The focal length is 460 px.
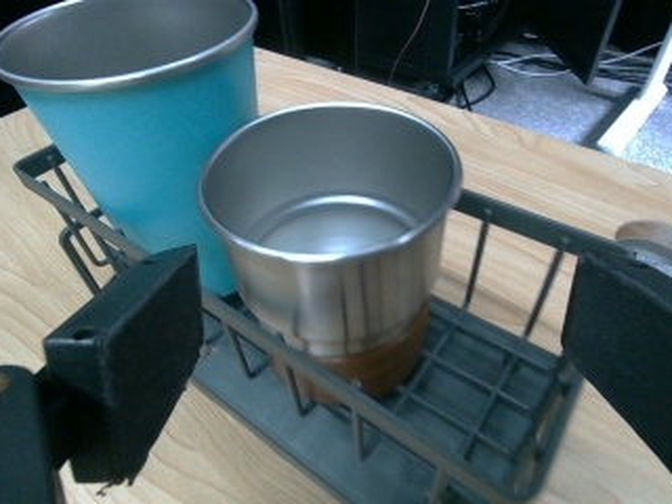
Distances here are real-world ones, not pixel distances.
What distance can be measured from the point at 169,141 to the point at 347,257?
7.3cm

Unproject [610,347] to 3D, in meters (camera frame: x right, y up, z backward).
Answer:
(0.048, -0.017, -0.079)

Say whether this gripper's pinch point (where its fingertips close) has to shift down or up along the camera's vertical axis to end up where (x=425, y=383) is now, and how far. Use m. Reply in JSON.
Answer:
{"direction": "down", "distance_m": 0.048}

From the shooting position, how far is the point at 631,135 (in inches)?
54.88

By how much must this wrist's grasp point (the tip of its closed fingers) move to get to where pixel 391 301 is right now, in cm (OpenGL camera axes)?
(0.7, -0.8, -1.8)

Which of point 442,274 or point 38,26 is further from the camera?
point 442,274

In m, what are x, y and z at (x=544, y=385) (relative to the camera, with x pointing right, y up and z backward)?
(0.083, -0.053, -0.181)

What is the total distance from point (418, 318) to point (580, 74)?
64.39 inches

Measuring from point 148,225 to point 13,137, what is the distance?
360 mm

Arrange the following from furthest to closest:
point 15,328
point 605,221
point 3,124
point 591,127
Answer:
point 591,127 > point 3,124 > point 605,221 > point 15,328

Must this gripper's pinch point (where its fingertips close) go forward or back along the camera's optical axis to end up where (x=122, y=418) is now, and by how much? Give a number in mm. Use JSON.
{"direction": "back", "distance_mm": 48}

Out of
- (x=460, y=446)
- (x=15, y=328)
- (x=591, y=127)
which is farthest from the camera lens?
(x=591, y=127)

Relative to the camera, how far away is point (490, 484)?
0.10 m

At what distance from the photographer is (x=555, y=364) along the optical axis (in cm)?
18.6

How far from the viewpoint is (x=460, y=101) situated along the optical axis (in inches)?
65.27

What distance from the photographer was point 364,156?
17.5cm

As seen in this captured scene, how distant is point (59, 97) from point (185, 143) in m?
0.04

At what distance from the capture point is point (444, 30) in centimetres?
144.1

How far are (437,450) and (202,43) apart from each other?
174 mm

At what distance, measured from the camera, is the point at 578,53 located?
58.07 inches

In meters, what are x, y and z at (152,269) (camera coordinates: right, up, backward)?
(-0.032, -0.003, -0.079)

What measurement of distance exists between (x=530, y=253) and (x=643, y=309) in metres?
0.22

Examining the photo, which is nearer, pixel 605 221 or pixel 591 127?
pixel 605 221

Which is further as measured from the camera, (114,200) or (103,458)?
(114,200)

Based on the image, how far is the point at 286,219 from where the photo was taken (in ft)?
0.60

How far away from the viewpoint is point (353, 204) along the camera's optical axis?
185 mm

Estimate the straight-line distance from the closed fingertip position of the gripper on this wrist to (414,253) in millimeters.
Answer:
15
